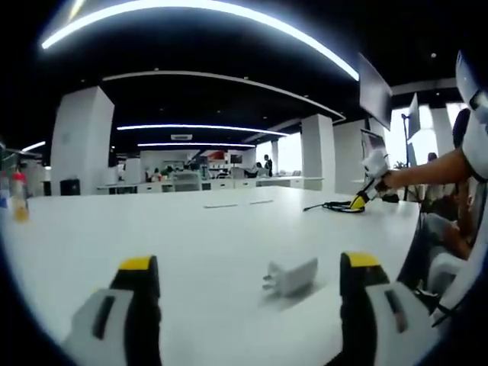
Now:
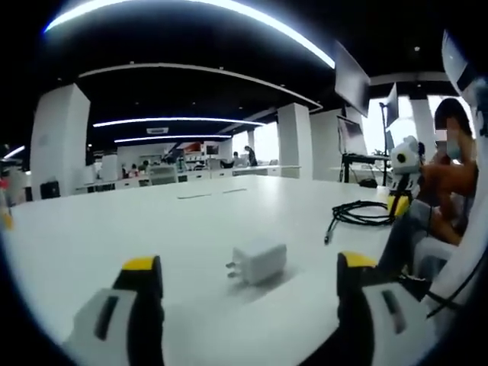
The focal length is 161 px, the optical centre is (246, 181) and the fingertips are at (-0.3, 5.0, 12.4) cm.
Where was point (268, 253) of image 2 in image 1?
[302, 267]
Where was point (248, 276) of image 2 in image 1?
[282, 288]
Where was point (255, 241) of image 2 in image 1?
[287, 254]
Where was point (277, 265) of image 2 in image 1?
[308, 277]
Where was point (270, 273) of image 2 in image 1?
[301, 285]
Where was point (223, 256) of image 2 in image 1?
[254, 268]
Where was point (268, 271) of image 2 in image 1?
[299, 283]
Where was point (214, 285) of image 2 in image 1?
[247, 295]
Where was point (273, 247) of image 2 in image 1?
[307, 261]
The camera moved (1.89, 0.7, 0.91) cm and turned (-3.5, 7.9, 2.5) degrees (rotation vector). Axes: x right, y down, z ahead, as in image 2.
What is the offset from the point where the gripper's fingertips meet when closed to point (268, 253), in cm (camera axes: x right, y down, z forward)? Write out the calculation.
In image 1: (302, 267)
Lens distortion: too large to triangulate
Depth by eye ~ 13.8 cm
Right of the camera ~ 2.0 cm
Down from the camera ~ 6.7 cm
Offset = (right, down, depth) - fingertips = (2.0, 6.7, 13.8) - (-0.3, 5.0, 12.4) = (2.3, 1.7, 1.4) cm
Would the fingertips close on that exact spot? maybe
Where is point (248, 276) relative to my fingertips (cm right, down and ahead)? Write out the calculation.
In image 1: (282, 288)
Lens distortion: too large to triangulate
Depth by eye ~ 13.1 cm
Right of the camera ~ 0.1 cm
Down from the camera ~ 8.8 cm
Offset = (right, down, depth) - fingertips = (0.1, 8.8, 13.1) - (-0.3, 5.0, 12.4) = (0.4, 3.8, 0.7) cm
Would the fingertips close on that exact spot? no
